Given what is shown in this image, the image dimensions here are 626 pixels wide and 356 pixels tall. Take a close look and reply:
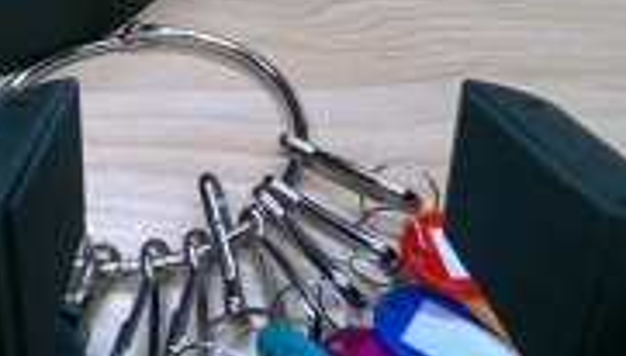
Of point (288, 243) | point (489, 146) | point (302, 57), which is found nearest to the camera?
point (489, 146)

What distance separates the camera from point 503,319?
0.098 m

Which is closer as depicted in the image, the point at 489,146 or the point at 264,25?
the point at 489,146

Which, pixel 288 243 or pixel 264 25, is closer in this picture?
pixel 288 243

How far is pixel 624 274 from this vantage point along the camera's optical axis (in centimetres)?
7.9

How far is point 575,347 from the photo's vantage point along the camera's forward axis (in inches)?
3.26

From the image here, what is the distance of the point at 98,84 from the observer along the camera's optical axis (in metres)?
0.209

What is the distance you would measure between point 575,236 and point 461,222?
0.026m

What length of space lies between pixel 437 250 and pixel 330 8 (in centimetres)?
9.7

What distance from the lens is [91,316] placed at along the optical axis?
0.535ft

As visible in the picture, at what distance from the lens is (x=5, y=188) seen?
71 mm

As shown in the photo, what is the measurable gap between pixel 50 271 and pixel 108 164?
113 millimetres

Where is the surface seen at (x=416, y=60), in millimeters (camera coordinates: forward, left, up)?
(221, -29, 34)

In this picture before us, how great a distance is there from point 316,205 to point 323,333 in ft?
0.099

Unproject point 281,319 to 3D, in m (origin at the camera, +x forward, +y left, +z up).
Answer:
(0.162, 0.007, -0.030)

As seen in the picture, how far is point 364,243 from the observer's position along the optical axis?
0.554ft

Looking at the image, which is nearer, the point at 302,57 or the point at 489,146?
the point at 489,146

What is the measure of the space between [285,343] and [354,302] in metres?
0.023

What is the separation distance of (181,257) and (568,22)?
14.0 cm

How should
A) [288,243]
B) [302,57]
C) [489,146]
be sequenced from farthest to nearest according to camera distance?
[302,57] → [288,243] → [489,146]

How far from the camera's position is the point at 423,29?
0.754 ft

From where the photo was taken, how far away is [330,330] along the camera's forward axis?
0.162m

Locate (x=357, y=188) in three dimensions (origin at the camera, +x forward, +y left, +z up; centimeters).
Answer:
(18.9, -1.0, -0.2)
